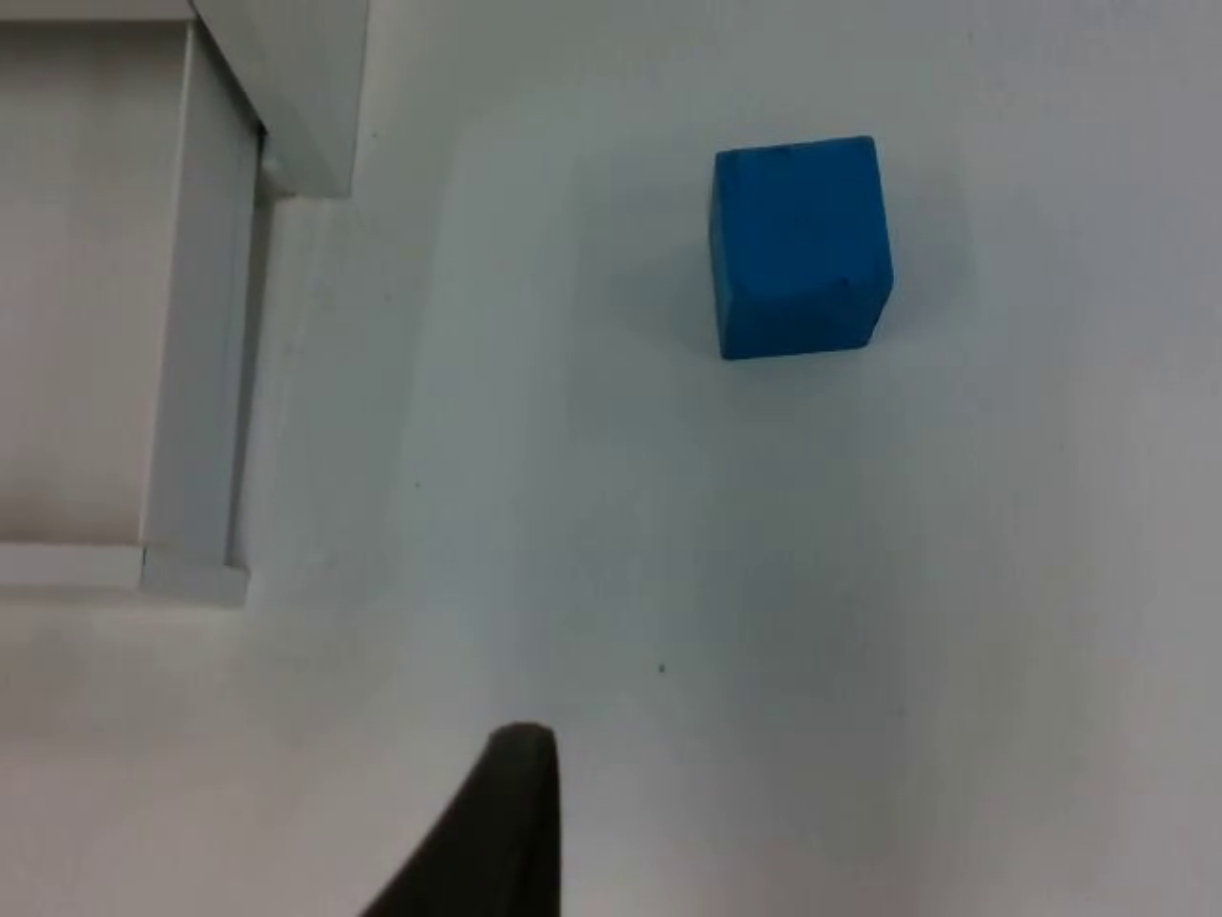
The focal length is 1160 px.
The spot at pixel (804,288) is 0.05 metres above the table.
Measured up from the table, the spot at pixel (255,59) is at 0.08 metres.
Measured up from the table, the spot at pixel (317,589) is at 0.00 metres.
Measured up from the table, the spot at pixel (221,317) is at 0.03 metres.
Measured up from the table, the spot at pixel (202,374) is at 0.04 metres.
